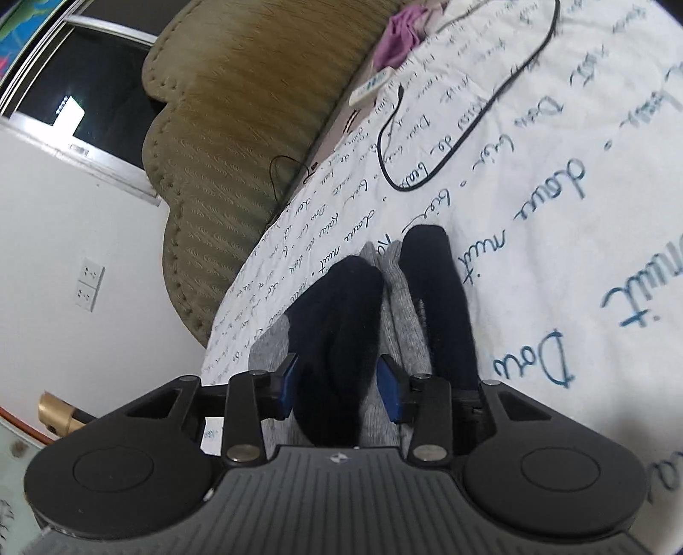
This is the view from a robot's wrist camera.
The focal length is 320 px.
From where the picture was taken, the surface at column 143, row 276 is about 95 centimeters away.
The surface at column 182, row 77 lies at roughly 85 centimeters from the camera.
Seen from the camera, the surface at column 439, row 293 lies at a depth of 16 centimeters.
